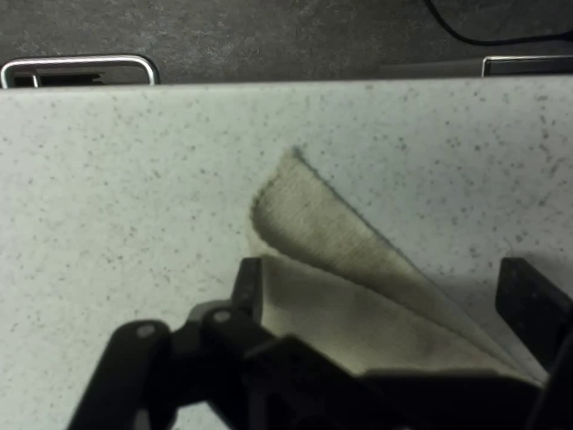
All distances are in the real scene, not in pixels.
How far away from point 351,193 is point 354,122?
0.03m

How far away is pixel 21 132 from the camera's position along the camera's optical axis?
18.2 centimetres

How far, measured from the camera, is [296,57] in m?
1.02

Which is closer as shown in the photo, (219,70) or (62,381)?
(62,381)

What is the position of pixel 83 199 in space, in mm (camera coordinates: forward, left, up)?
(188, 87, 6)

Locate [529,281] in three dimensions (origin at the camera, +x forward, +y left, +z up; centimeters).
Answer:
(13.6, -7.6, -2.1)

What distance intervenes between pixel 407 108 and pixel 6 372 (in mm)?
231

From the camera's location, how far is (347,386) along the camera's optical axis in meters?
0.08

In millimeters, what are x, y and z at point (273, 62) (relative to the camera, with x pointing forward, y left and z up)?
(1039, 30, 362)

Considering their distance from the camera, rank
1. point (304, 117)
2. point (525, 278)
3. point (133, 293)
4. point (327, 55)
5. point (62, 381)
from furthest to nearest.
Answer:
point (327, 55) > point (62, 381) > point (133, 293) > point (304, 117) > point (525, 278)

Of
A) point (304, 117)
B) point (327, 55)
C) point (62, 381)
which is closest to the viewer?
point (304, 117)

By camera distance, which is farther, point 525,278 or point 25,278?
point 25,278

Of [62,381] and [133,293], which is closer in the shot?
[133,293]

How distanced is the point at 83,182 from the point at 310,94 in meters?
0.10

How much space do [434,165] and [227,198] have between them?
0.08m

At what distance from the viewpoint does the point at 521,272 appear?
5.56 inches

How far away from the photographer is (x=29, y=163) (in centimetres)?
18.6

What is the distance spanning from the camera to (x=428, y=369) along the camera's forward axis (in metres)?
0.18

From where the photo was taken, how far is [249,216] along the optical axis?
0.18 m

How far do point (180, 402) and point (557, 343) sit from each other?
10.7 centimetres

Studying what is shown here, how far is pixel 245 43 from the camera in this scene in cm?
104.0

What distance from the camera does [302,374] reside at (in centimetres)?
8.7

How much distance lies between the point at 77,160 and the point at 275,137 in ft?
0.27
